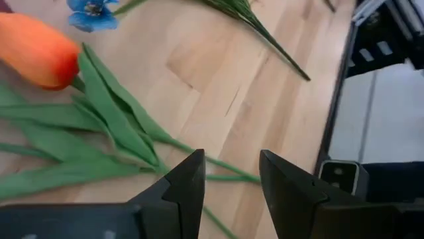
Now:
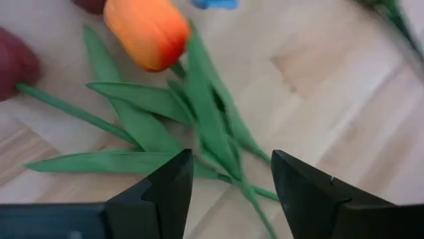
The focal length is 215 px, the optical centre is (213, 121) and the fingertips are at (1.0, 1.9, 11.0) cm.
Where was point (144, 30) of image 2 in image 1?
[33, 55]
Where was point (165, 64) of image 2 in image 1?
[64, 81]
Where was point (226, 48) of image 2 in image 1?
[123, 62]
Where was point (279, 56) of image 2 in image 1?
[172, 61]
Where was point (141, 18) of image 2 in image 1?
[29, 46]
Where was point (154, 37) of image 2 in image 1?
[45, 58]
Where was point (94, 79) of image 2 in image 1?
out of view
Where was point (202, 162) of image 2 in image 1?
[122, 160]
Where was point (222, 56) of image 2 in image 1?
[121, 69]
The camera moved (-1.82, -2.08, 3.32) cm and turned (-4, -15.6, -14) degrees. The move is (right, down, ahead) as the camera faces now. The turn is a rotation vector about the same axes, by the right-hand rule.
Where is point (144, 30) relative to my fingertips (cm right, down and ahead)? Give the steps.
Match in image 1: (33, 55)
Lens distortion: small, but the point shifts too little to triangulate reliably
Estimated depth ≈ 9.4 cm
Right of the camera = (x - centre x) * depth / focal length = (144 - 213) * 9.4 / 215 = -3.0 cm
Down from the camera = (y - centre y) * depth / focal length = (30 - 121) * 9.4 / 215 = -4.0 cm
Offset = (right, down, depth) - fingertips = (-3.0, -4.0, 9.4) - (1.0, 1.9, 11.0) = (-4.0, -5.9, -1.6) cm
Between the fingers? no
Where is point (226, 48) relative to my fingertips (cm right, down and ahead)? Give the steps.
Match in image 1: (123, 62)
Lens distortion: small
With the camera's turn undone = (123, 62) rotated by (4, 15.6, 14) degrees = (202, 37)
Parallax in x = 202 - 226 = -24 px
Pixels from centre = 202 - 213 = -11 px
Depth = (focal length * move right - pixels from centre * move ahead) / parallax = (215 * (-1.82) - (-11) * 3.32) / (-24) = (-391.3 - (-36.52)) / (-24) = -354.78 / (-24) = 14.8 cm
Right of the camera = (x - centre x) * depth / focal length = (226 - 213) * 14.8 / 215 = 0.9 cm
Down from the camera = (y - centre y) * depth / focal length = (48 - 121) * 14.8 / 215 = -5.0 cm
Offset = (right, down, depth) - fingertips = (0.9, -5.0, 14.8) - (1.0, 1.9, 11.0) = (-0.1, -6.9, 3.8) cm
Between the fingers? no
